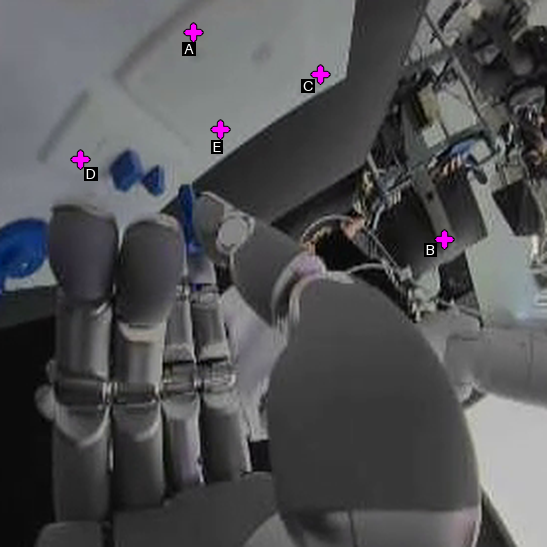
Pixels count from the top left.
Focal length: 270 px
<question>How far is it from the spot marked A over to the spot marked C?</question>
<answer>~14.7 cm</answer>
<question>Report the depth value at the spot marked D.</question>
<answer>15.5 cm.</answer>
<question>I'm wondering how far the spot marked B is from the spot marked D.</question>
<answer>Roughly 136.0 cm in a straight line.</answer>
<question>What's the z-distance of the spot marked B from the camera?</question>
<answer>113.1 cm or so.</answer>
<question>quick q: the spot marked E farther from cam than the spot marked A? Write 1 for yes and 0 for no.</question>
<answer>1</answer>
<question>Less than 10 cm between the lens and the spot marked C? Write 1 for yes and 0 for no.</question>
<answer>0</answer>
